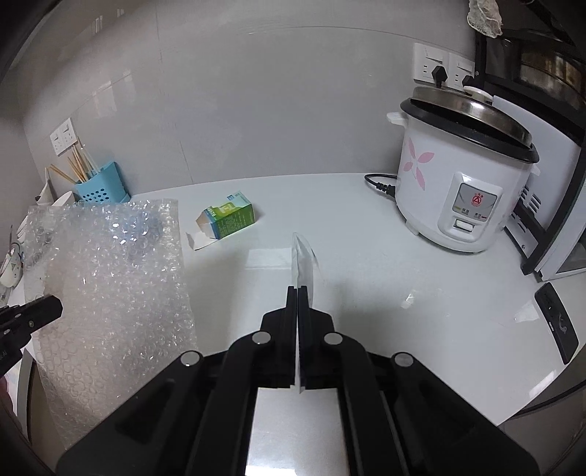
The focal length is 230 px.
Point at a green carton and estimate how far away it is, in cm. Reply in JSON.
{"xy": [218, 222], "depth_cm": 33.8}
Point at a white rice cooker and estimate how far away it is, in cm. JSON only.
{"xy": [468, 159], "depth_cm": 20.2}
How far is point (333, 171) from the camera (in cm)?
50.3
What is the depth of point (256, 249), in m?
0.346
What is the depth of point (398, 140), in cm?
43.7
